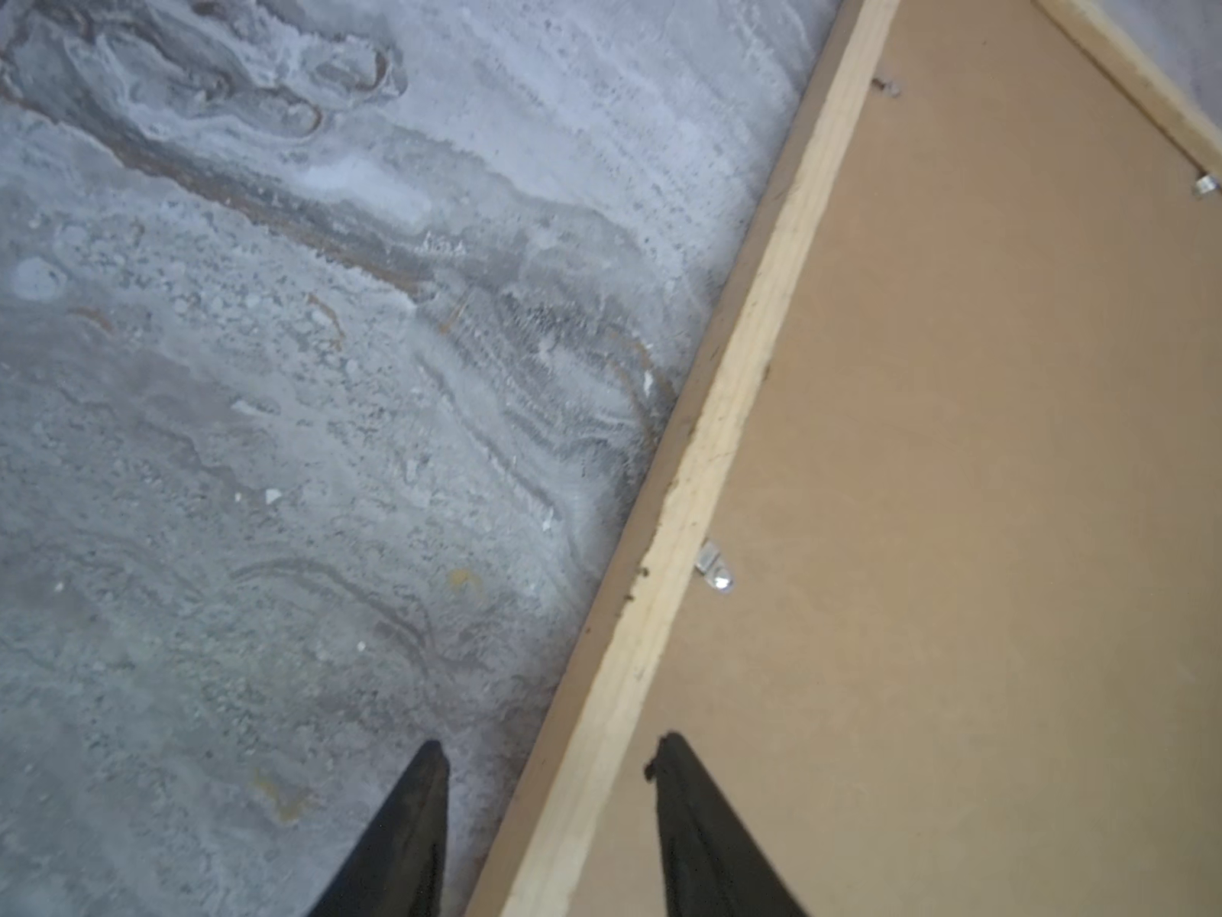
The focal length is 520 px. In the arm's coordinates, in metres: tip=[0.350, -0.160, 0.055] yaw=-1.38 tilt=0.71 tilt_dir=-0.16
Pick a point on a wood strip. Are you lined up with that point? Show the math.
Wood strip: pixel (538, 854)
Where the gripper would land, going straight down: (497, 711)
Gap right in the image ≈ 0.006 m
Gap up in the image ≈ -0.025 m
Image right, in the arm's axes = (cos(yaw), sin(yaw)) = (cos(-1.38), sin(-1.38)) = (0.190, -0.982)
Image up, in the arm's axes = (-sin(yaw), cos(yaw)) = (0.982, 0.190)
Move = gap right · image right + gap up · image up = 0.006 · (0.190, -0.982) + (-0.025) · (0.982, 0.190) = (-0.023, -0.011) m
Goal = tip + move = (0.350, -0.160) + (-0.023, -0.011) = (0.327, -0.171) m
Distance to move = √((-0.023)² + (-0.011)²) = 0.025 m
Lined up (within 0.02 m)? 0.025 ≥ 0.02, so no
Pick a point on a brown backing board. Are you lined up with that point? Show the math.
Brown backing board: pixel (975, 698)
Where the gripper would land, going straight down: (497, 711)
Gap right in the image ≈ 0.160 m
Gap up in the image ≈ -0.004 m
Image right, in the arm's axes = (cos(yaw), sin(yaw)) = (cos(-1.38), sin(-1.38)) = (0.190, -0.982)
Image up, in the arm's axes = (-sin(yaw), cos(yaw)) = (0.982, 0.190)
Move = gap right · image right + gap up · image up = 0.160 · (0.190, -0.982) + (-0.004) · (0.982, 0.190) = (0.026, -0.158) m
Goal = tip + move = (0.350, -0.160) + (0.026, -0.158) = (0.376, -0.318) m
Distance to move = √(0.026² + (-0.158)²) = 0.160 m
Lined up (within 0.02 m)? 0.160 ≥ 0.02, so no
